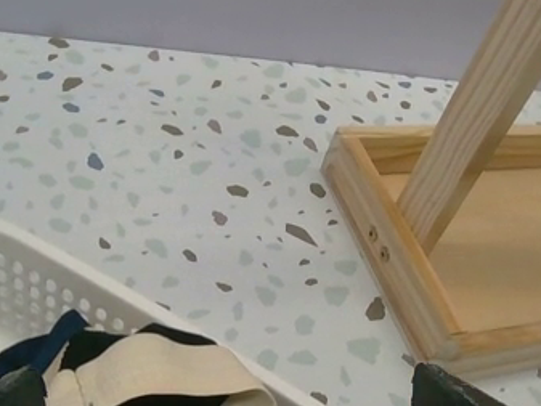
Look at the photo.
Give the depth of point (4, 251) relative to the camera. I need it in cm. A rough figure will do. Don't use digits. Thirty-six centimetres
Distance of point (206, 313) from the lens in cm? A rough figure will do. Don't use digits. Forty-five centimetres
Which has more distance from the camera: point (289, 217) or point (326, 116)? Point (326, 116)
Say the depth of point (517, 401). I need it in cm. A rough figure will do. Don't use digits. Forty-six centimetres
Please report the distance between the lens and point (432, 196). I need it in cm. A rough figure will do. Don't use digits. Forty-six centimetres
